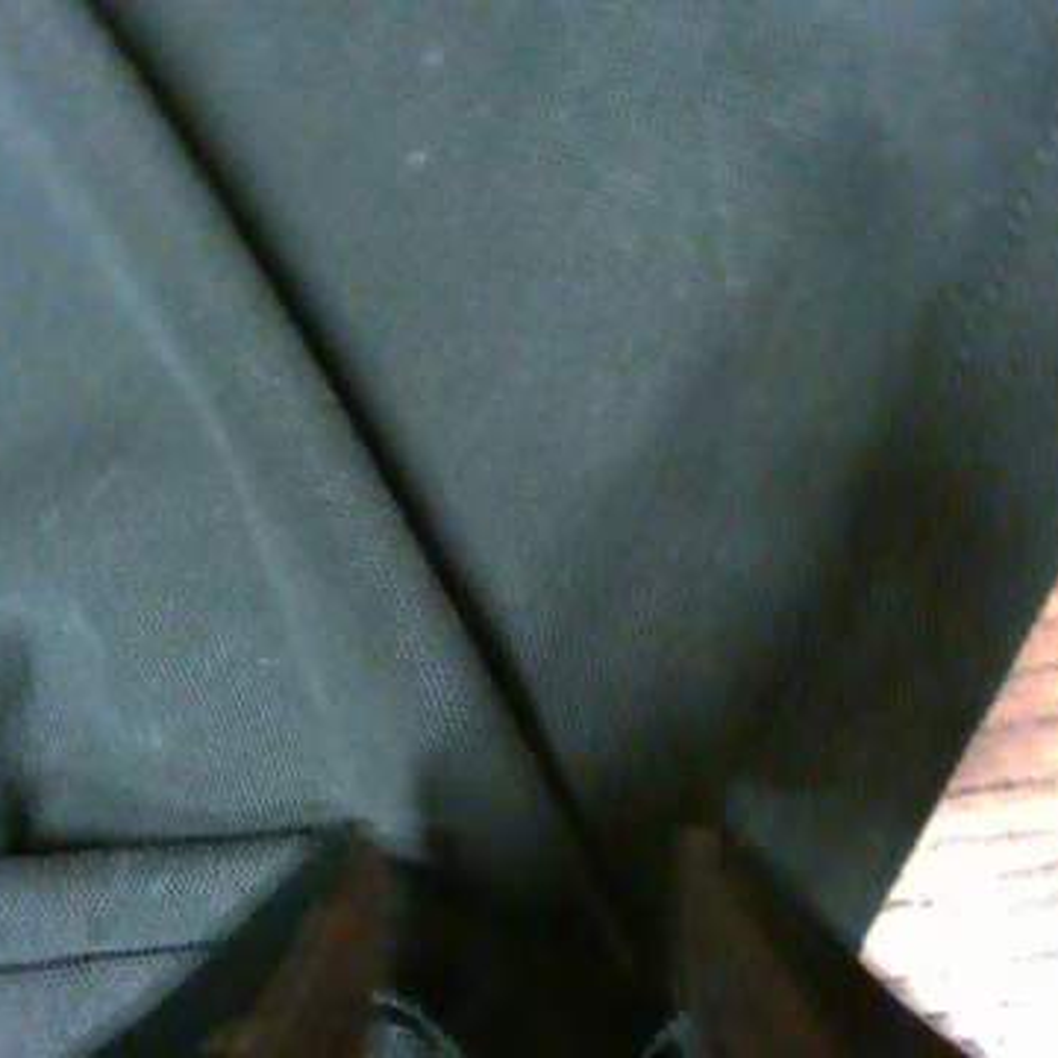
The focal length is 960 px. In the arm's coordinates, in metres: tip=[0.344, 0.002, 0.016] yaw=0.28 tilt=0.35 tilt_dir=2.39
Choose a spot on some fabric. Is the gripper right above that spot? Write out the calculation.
Fabric: at (404, 415)
Where the gripper would land: (552, 810)
Offset right in the picture ≈ -0.019 m
Offset up in the picture ≈ 0.045 m
Picture right, in the arm's axes = (cos(yaw), sin(yaw)) = (cos(0.28), sin(0.28)) = (0.961, 0.276)
Picture up, in the arm's axes = (-sin(yaw), cos(yaw)) = (-0.276, 0.961)
Move = offset right × picture right + offset up × picture up = -0.019 × (0.961, 0.276) + 0.045 × (-0.276, 0.961) = (-0.031, 0.038) m
New position = tip + move = (0.344, 0.002) + (-0.031, 0.038) = (0.313, 0.040) m
Distance to move = √((-0.031)² + 0.038²) = 0.049 m
Lined up (within 0.02 m)? 0.049 ≥ 0.02, so no
